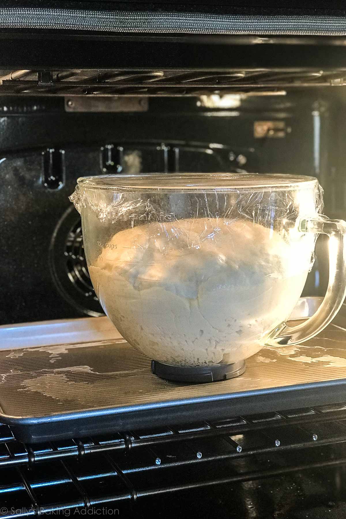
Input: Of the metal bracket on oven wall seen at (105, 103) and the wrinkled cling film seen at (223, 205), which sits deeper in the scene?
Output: Of the metal bracket on oven wall seen at (105, 103) and the wrinkled cling film seen at (223, 205), the one farther from the camera is the metal bracket on oven wall.
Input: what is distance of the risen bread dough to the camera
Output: The z-distance from the camera to the risen bread dough is 86.8 cm.
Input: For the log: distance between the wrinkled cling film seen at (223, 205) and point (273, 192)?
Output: The distance from the wrinkled cling film seen at (223, 205) to point (273, 192) is 5.1 cm.
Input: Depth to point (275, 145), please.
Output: The camera is separated from point (275, 145) by 124.3 cm.
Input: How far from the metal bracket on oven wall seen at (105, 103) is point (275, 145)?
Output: The segment joining point (275, 145) and the metal bracket on oven wall seen at (105, 103) has a length of 23.6 cm.
